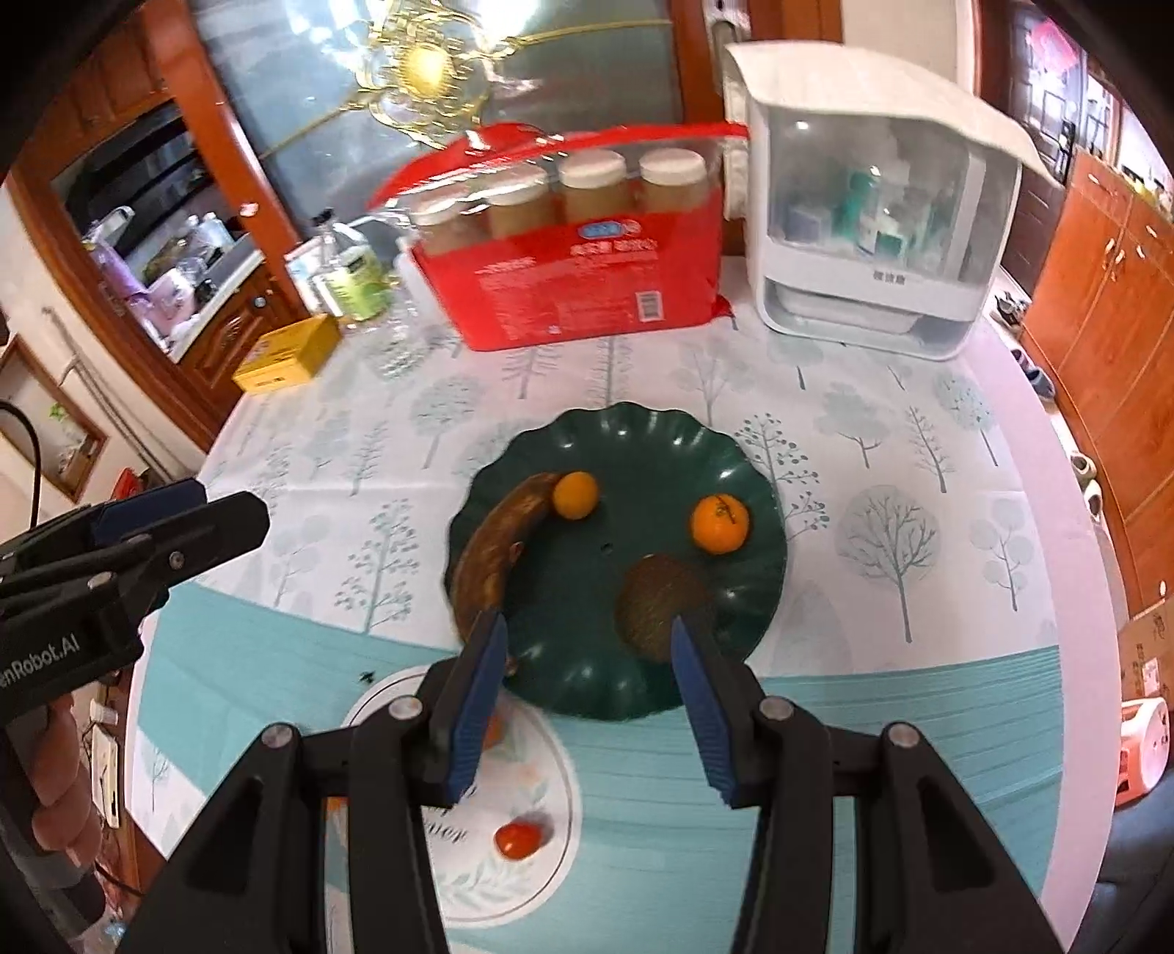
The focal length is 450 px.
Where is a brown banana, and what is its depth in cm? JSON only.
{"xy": [486, 561], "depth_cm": 29.3}
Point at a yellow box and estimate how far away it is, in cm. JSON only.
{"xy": [287, 356], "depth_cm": 50.7}
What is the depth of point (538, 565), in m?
0.32
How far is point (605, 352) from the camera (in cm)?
43.7
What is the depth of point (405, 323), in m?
0.46
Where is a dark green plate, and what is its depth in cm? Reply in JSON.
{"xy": [654, 461], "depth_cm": 34.4}
